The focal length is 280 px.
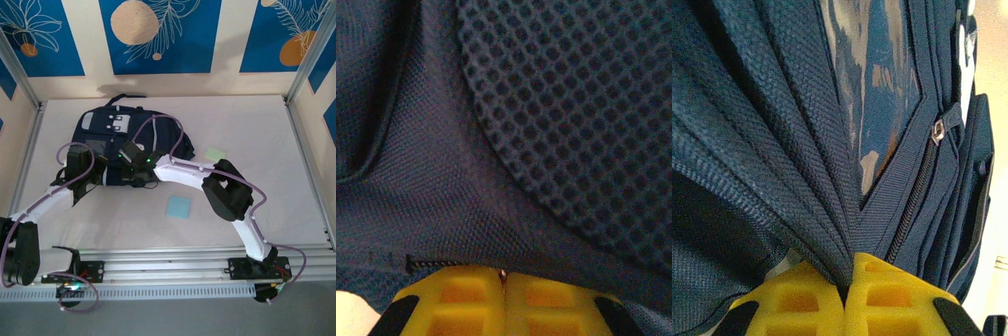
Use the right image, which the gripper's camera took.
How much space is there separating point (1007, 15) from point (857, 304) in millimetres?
449

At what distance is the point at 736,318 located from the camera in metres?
0.058

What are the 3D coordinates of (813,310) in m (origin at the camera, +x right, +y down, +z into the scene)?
(-0.006, 0.034, 0.065)

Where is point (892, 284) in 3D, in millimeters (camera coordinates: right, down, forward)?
(14, 30, 71)

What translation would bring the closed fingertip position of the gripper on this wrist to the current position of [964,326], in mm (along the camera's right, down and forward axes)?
(23, -3, -40)

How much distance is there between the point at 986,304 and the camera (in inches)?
30.07

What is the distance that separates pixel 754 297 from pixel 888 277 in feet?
0.113

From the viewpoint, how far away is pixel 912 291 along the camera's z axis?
6.8 cm

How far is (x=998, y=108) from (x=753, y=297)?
1.715 ft

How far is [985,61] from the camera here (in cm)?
42.8

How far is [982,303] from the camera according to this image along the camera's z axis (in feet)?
2.346

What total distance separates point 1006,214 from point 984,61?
413mm

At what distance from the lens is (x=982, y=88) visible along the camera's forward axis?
46.2 cm

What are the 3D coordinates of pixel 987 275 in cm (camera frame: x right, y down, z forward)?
(39.8, 29.1, 73.5)

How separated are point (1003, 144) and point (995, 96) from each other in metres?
0.110

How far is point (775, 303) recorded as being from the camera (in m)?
0.064

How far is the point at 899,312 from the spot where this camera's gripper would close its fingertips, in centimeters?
3.6

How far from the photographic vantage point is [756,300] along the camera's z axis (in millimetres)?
64

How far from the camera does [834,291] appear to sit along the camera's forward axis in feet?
0.224
